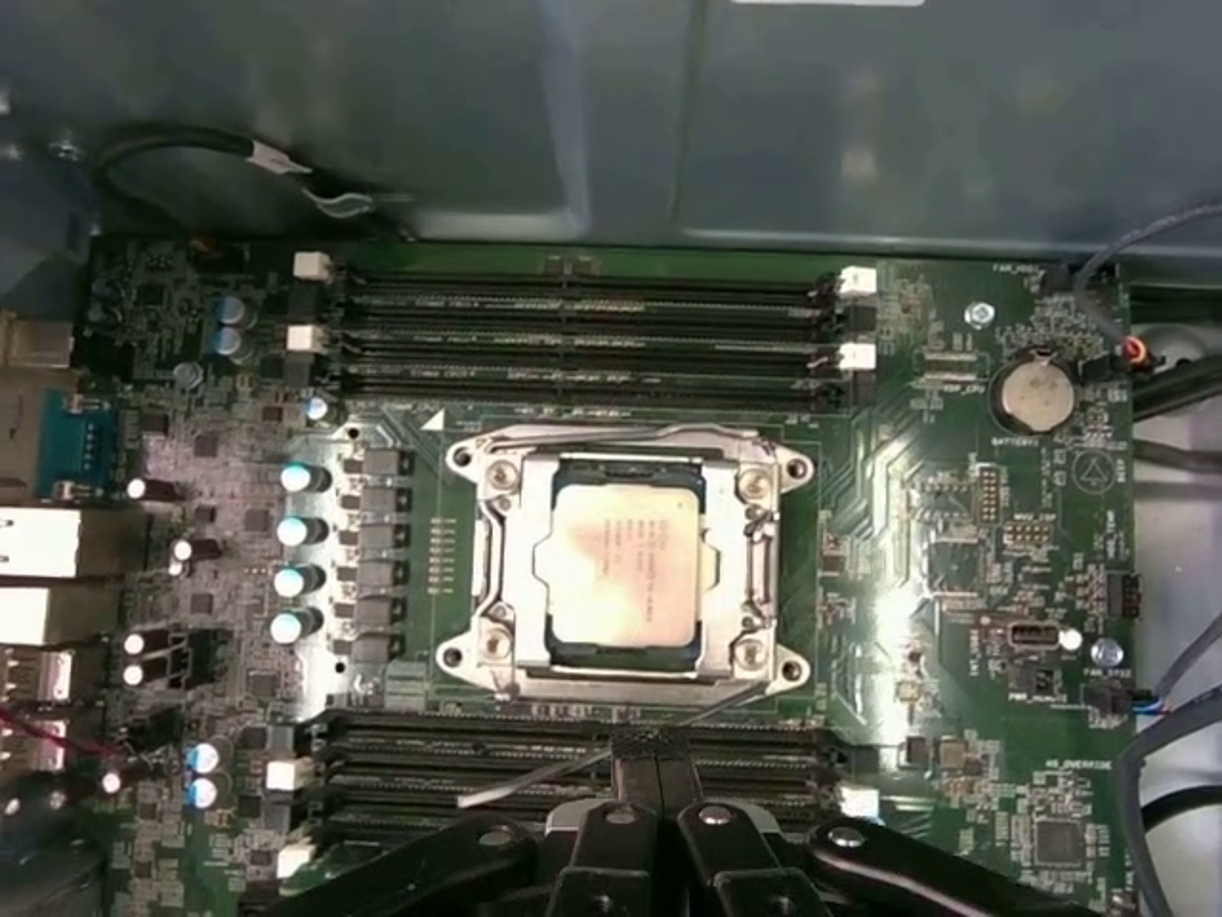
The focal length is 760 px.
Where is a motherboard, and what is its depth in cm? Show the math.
Pixel: (482, 505)
Endpoints: (107, 576), (1135, 576)
Size in the image = 1135 − 107 = 1028 px
True size ≈ 28.5 cm
Depth = focal length × true size / size in the image = 760 × 28.5 / 1028 = 21.1 cm
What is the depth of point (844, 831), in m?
0.11
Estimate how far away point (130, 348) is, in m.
0.22
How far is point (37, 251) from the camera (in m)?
0.17
